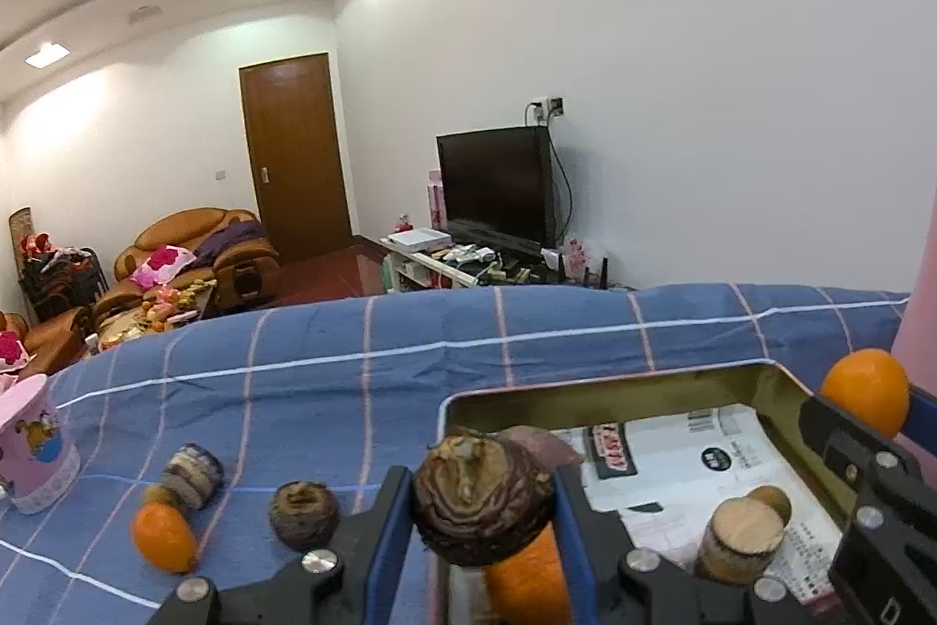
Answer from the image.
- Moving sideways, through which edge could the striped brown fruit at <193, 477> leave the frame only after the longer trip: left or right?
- right
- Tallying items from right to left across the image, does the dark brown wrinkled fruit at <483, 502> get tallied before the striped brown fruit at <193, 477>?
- yes
